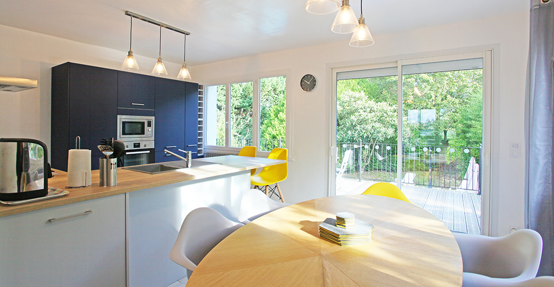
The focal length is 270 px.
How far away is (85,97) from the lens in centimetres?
355

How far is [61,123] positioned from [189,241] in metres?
3.31

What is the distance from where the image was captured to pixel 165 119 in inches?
181

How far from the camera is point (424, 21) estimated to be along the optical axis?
3055mm

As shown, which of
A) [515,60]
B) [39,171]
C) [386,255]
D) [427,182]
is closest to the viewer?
[386,255]

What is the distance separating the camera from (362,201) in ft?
6.60

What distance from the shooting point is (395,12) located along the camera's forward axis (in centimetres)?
283

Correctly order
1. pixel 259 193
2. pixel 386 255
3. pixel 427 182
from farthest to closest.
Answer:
1. pixel 427 182
2. pixel 259 193
3. pixel 386 255

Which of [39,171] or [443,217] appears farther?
[443,217]

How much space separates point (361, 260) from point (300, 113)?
10.6 ft

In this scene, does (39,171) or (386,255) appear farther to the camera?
(39,171)

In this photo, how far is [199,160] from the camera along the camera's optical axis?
3.18 m

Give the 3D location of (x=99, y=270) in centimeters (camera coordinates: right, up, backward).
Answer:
(-110, -78, -164)

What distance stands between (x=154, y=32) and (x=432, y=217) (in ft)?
12.2

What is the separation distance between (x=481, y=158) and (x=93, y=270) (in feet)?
12.5

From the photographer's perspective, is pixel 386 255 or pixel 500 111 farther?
pixel 500 111

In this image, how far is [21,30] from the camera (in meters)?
3.42

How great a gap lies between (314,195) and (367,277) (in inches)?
123

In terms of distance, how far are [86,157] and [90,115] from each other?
237 centimetres

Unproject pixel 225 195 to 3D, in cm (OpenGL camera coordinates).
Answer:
(-51, -52, -264)

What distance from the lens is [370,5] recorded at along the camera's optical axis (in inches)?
105

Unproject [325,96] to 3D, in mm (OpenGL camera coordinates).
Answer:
(728, 700, -3955)

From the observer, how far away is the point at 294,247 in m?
1.21
